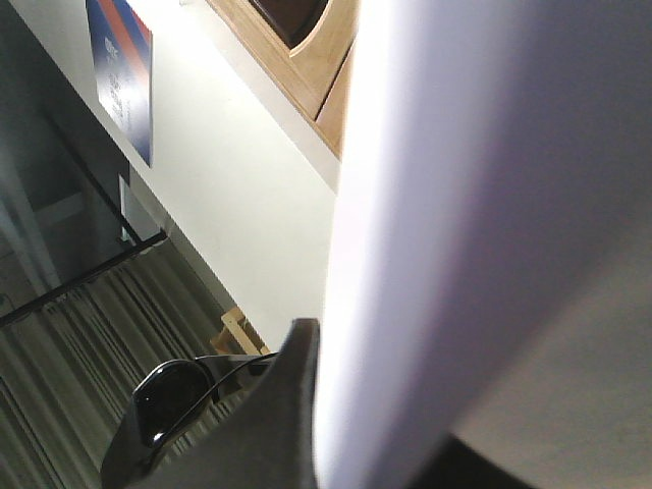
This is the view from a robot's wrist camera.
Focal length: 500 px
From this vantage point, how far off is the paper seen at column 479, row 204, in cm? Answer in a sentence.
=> That's 7.1 centimeters.
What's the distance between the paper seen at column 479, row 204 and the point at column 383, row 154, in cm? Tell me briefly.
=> Roughly 1.8 centimeters.
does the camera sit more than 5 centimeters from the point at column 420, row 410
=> Yes.
